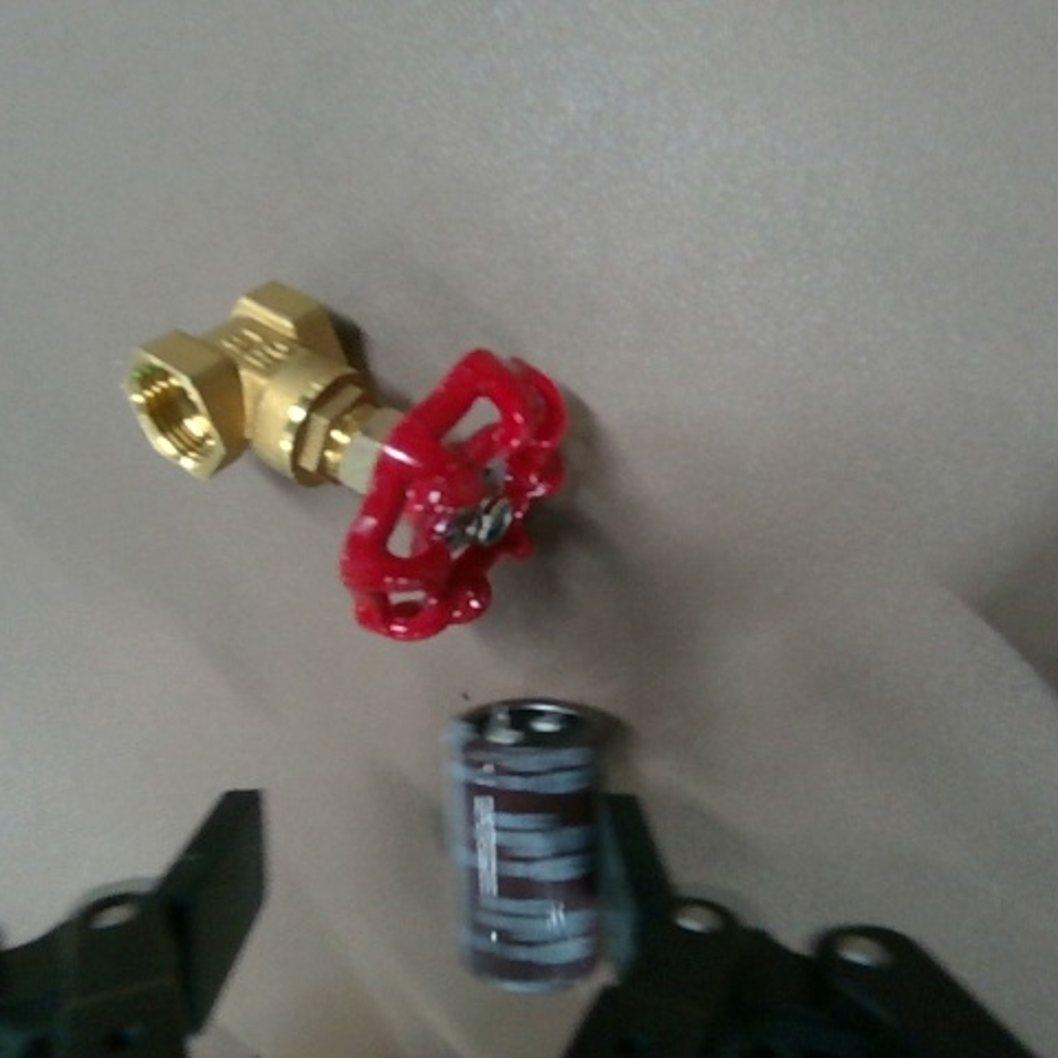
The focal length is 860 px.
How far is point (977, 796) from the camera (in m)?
0.15
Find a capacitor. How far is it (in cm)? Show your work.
Location: (530, 871)
Edge pixels: (517, 990), (535, 700)
Apparent size = sqrt((535 - 517)^2 + (990 - 700)^2) = 291 px
Real size ≈ 5.2 cm
Distance from the camera = focal length * real size / apparent size = 860 * 5.2 / 291 = 15.4 cm
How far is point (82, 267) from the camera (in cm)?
19.5
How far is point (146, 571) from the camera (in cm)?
20.4
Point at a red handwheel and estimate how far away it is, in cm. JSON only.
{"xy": [395, 483], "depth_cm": 13.2}
